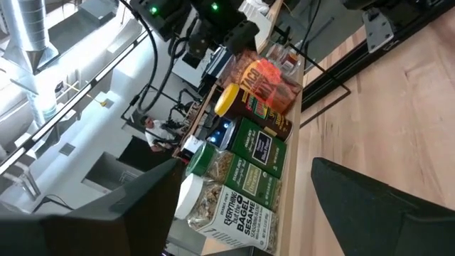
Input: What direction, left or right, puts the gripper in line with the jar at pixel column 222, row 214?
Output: left
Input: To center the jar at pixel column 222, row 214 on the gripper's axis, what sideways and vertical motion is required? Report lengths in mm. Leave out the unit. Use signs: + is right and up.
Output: -17, -92
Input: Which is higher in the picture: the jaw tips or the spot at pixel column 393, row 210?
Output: the jaw tips
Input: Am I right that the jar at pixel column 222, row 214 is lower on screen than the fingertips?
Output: yes
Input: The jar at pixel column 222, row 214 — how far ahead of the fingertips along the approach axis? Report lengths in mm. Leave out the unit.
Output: 79
